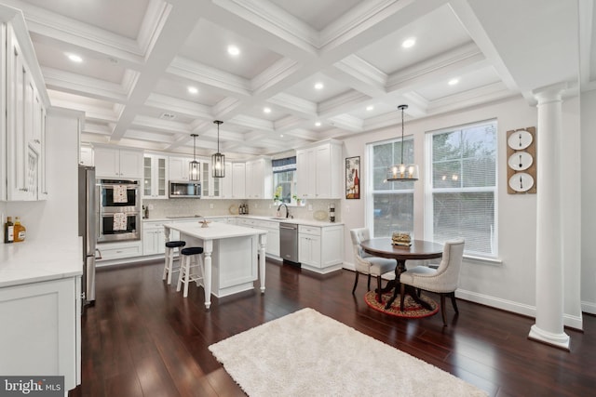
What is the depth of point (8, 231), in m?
2.488
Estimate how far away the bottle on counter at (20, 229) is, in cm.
259.8
